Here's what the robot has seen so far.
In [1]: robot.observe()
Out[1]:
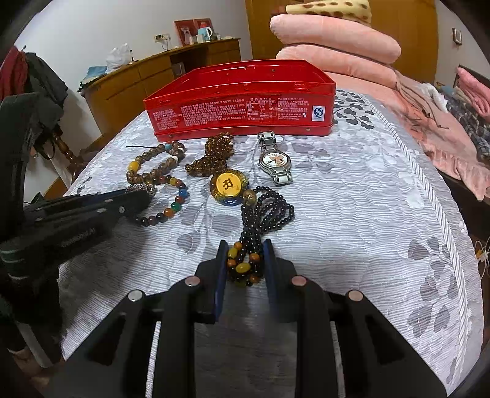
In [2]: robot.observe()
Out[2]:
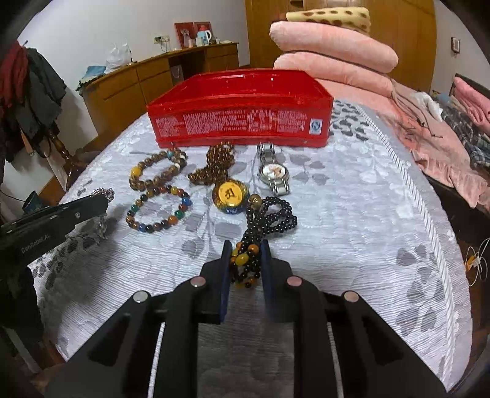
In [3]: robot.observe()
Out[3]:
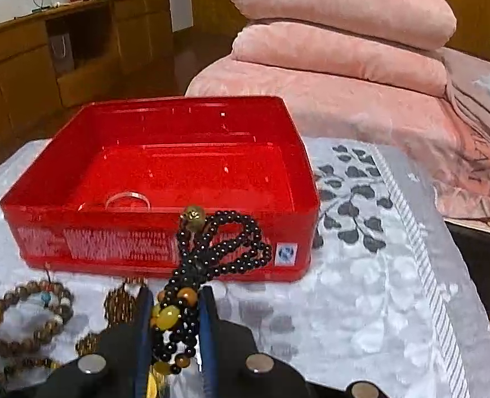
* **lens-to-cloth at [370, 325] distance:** 23.1 cm
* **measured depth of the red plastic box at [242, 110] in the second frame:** 20.2 cm
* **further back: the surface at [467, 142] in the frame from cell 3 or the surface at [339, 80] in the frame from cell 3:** the surface at [339, 80] in the frame from cell 3
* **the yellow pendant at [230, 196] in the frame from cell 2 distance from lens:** 17.0 cm
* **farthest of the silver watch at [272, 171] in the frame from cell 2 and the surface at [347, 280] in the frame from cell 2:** the silver watch at [272, 171] in the frame from cell 2
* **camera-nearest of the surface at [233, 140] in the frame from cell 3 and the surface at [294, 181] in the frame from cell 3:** the surface at [294, 181] in the frame from cell 3
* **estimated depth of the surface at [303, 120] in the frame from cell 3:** 76.2 cm
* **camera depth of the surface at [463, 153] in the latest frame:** 67.0 cm
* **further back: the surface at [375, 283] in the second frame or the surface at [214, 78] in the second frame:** the surface at [214, 78] in the second frame
